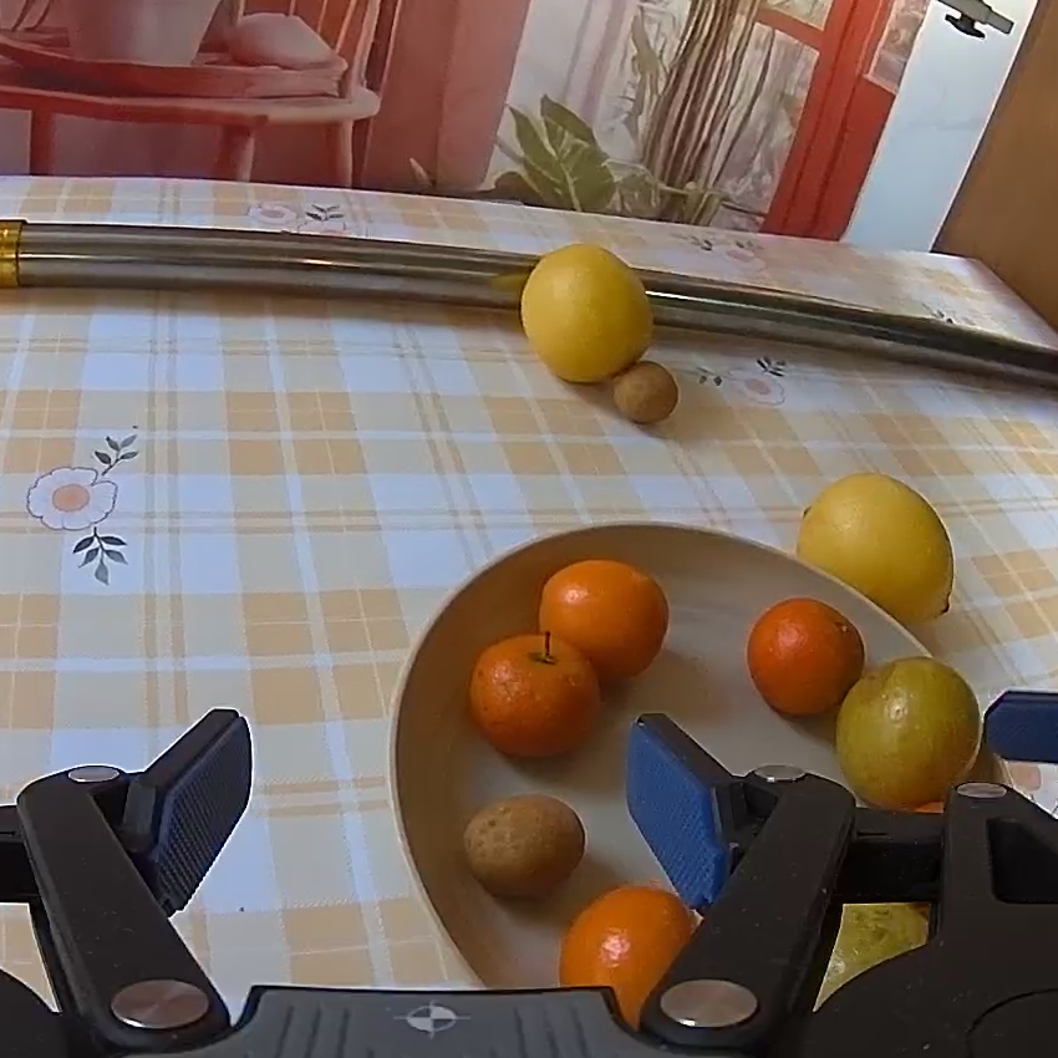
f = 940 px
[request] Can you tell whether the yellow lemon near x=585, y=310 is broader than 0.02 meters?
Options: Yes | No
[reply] Yes
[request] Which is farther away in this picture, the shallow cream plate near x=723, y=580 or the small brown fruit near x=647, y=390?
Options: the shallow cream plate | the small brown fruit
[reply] the small brown fruit
